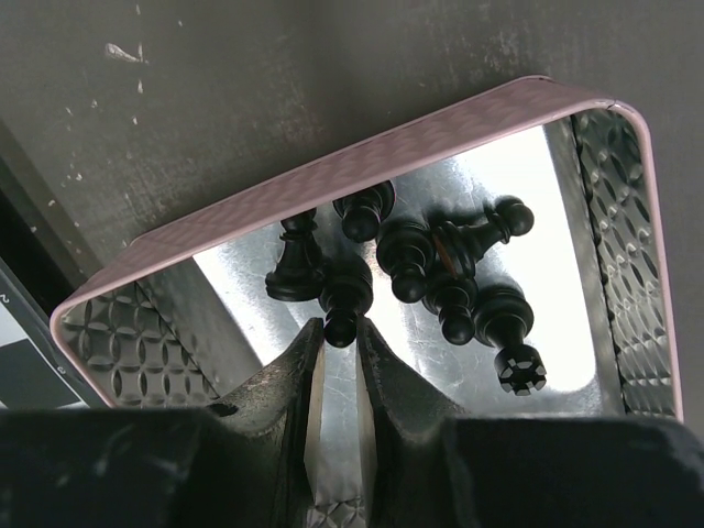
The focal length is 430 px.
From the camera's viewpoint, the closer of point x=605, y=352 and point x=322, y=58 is point x=322, y=58.
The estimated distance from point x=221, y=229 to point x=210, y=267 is 5.7 centimeters.
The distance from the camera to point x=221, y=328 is 18.3 centimeters.
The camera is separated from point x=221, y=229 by 11.9 centimeters.
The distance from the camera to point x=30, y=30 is 13.7 centimeters.
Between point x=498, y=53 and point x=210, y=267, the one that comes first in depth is point x=498, y=53.
